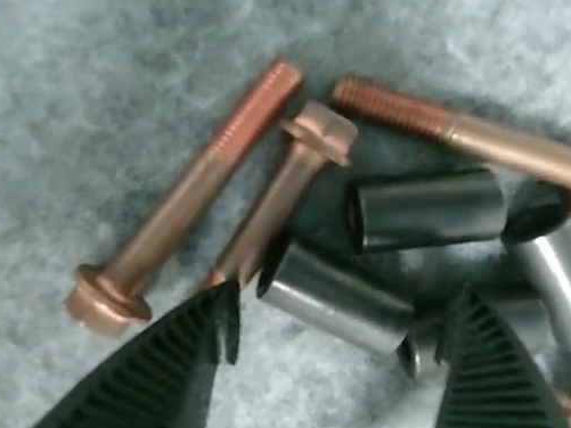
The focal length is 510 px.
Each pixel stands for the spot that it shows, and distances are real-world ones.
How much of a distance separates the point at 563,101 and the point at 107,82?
97 millimetres

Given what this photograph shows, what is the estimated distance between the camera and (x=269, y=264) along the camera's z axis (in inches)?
4.48

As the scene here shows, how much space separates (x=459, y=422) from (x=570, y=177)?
6.3 cm

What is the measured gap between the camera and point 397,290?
11.9cm

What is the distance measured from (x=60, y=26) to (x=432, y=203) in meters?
0.08

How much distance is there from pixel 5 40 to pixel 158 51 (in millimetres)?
30

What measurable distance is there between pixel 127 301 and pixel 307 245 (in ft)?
0.13

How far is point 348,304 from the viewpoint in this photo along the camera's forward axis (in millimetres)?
113

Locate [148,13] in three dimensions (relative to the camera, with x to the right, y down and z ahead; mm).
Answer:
(-27, -40, 100)

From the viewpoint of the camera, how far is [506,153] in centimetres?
11.3

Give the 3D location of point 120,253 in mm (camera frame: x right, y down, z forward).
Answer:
(-35, 8, 110)

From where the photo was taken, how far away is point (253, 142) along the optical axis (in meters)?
0.11

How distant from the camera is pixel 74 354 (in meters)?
0.12

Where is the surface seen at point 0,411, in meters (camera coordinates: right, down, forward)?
(-0.064, 0.044, 0.115)

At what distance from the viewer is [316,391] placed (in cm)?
12.3

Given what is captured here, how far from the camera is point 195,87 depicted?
104mm

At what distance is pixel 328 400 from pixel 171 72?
83 mm

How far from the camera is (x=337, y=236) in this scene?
0.12 metres
